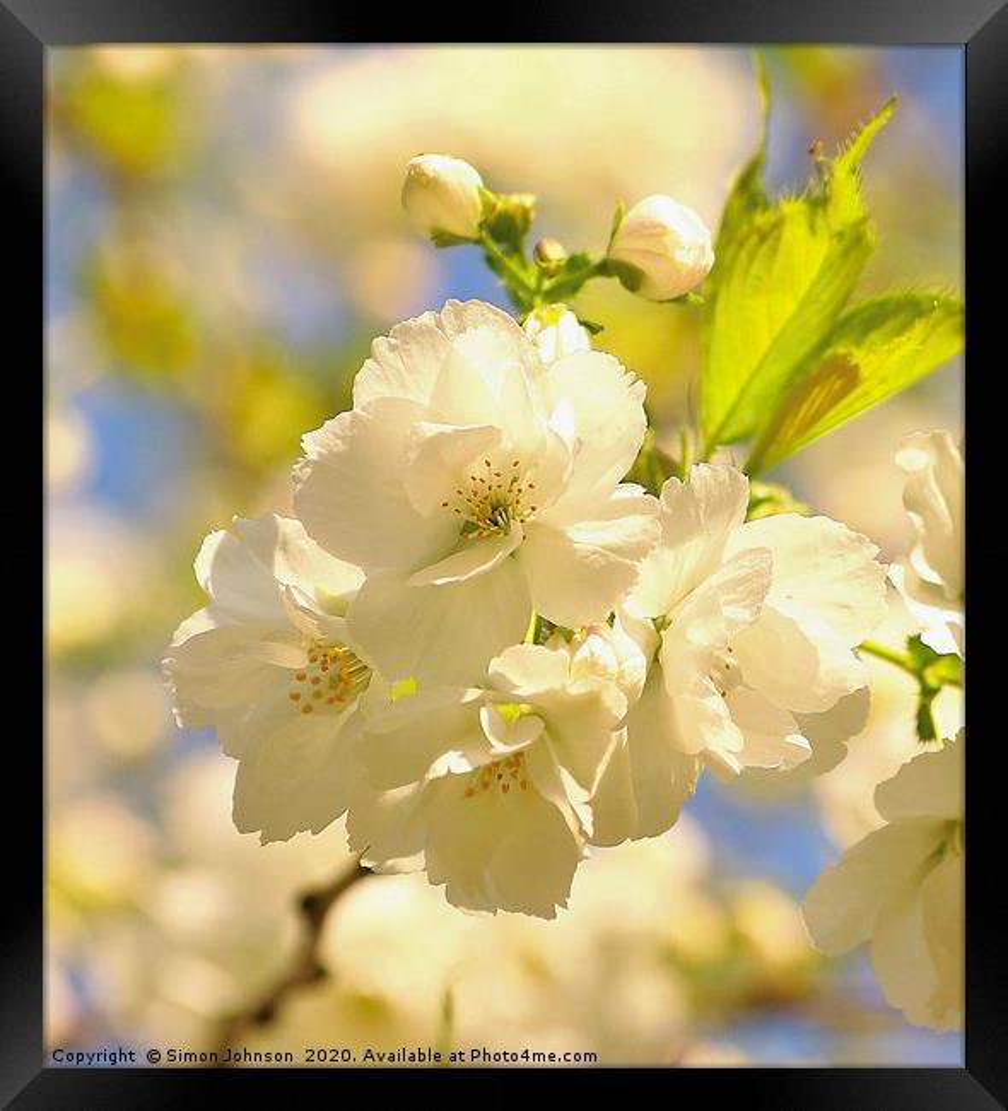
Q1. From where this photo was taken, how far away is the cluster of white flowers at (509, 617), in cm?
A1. around 22.6 cm

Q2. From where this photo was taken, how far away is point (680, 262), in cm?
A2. around 25.0 cm

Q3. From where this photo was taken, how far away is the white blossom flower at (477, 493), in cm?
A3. around 22.8 cm

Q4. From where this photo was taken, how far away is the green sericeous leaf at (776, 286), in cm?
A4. around 27.1 cm

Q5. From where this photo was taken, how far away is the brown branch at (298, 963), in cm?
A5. around 30.1 cm

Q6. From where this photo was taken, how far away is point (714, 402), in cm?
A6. around 27.6 cm

